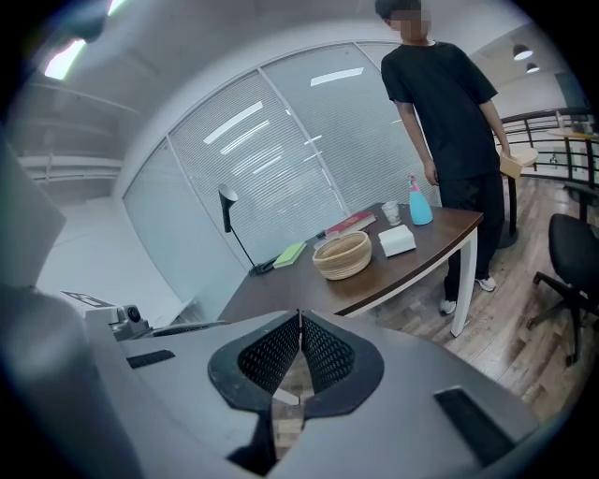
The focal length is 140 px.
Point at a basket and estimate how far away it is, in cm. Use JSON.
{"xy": [343, 256], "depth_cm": 39.8}
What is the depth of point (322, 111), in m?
0.930
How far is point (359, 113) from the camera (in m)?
0.924
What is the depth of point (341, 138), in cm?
99.2
